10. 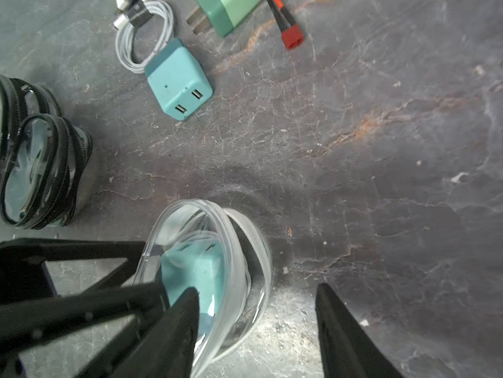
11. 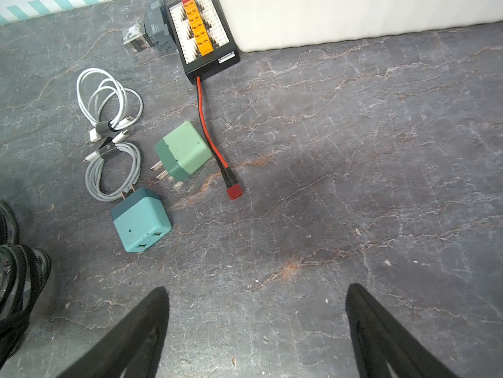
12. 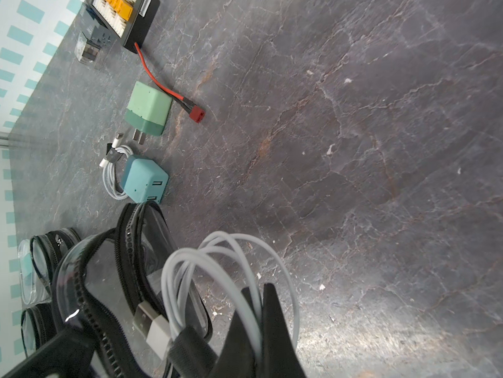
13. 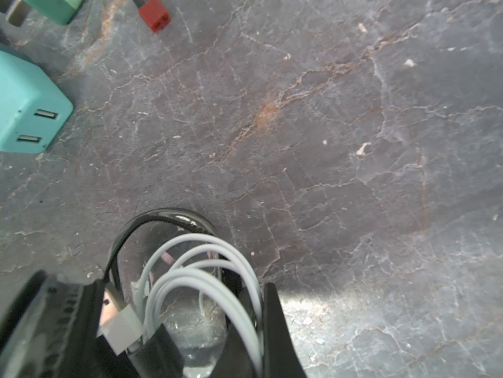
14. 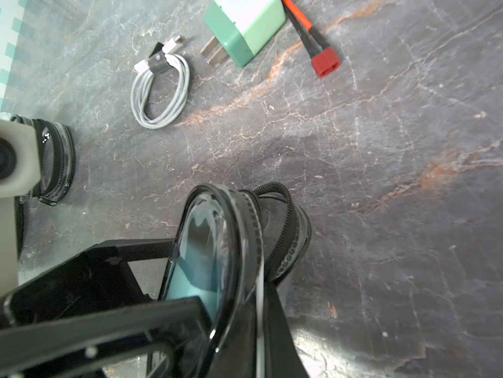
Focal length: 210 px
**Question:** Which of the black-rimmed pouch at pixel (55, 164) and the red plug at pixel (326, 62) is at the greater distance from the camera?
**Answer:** Looks like the black-rimmed pouch.

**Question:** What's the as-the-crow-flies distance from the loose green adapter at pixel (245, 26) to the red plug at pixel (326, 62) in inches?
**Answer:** 2.2 inches or so.

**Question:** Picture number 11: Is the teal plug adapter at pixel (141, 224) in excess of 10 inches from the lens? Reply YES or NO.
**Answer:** NO

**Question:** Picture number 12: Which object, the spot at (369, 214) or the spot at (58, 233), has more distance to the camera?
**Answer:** The spot at (58, 233) sits farther back.

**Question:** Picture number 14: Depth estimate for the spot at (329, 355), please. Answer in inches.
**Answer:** About 4.4 inches.

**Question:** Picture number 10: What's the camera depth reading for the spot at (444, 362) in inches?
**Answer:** Roughly 4.5 inches.

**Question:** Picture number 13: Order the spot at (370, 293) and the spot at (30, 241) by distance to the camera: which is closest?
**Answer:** The spot at (370, 293) is nearer the lens.

